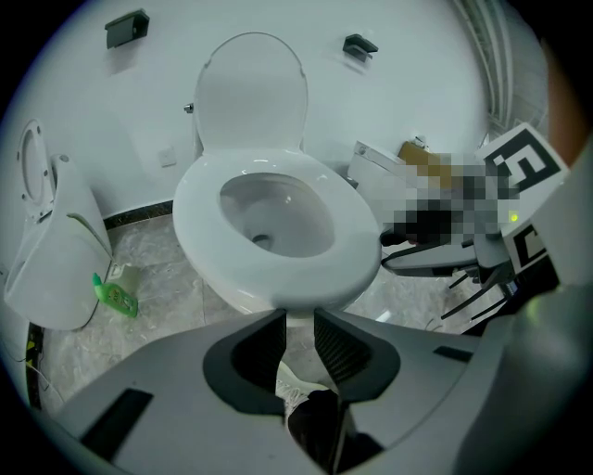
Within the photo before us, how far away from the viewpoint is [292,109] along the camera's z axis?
0.357 m

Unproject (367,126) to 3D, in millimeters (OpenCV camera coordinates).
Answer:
(483, -789, 767)

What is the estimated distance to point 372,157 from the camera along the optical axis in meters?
0.640

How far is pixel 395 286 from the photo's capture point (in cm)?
64.3

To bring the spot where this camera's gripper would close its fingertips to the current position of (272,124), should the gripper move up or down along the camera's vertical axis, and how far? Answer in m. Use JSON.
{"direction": "up", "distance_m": 0.415}

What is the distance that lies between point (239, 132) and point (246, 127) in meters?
0.027

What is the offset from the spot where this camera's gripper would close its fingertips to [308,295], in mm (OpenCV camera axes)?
(0, -5, 6)

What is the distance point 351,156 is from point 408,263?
3.454ft

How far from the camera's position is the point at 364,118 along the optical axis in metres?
0.716

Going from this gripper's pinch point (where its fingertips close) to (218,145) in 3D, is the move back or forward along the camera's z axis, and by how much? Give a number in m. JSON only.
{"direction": "forward", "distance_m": 0.221}

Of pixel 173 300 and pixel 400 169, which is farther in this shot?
pixel 400 169

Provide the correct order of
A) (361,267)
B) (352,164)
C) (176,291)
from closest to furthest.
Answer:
(361,267) < (176,291) < (352,164)

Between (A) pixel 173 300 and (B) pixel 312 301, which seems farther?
(A) pixel 173 300

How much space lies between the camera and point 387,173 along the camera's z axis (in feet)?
1.978

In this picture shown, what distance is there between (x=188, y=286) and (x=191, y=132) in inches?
27.47

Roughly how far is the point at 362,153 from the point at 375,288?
28.91 inches

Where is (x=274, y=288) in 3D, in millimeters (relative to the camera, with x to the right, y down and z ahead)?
(-20, 42, 115)

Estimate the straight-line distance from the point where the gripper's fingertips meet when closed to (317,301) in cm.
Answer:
1.1

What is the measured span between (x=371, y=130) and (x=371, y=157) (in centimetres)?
39.3

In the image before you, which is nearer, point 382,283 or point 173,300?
point 173,300

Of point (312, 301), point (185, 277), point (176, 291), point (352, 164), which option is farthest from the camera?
point (352, 164)

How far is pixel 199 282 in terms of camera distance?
476 millimetres

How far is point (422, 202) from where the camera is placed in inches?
5.66

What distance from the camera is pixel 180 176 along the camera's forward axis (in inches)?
23.11

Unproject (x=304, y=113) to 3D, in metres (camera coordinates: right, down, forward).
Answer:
(0.020, -0.418, 0.374)

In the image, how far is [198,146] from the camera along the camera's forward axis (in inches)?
12.36

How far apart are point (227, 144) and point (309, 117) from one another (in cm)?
56.4
